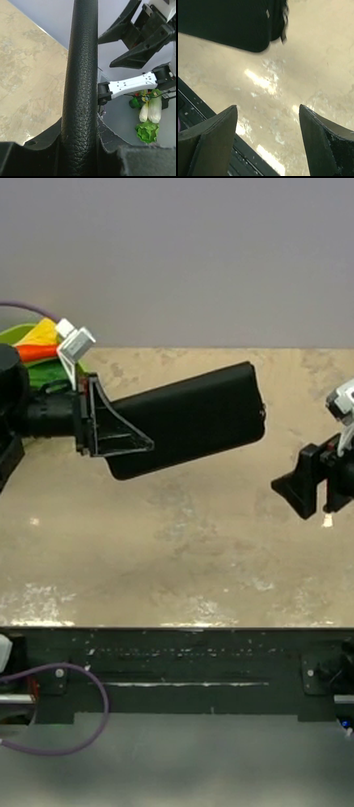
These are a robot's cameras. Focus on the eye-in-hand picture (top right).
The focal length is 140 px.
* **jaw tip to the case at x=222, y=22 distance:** 4.0 inches
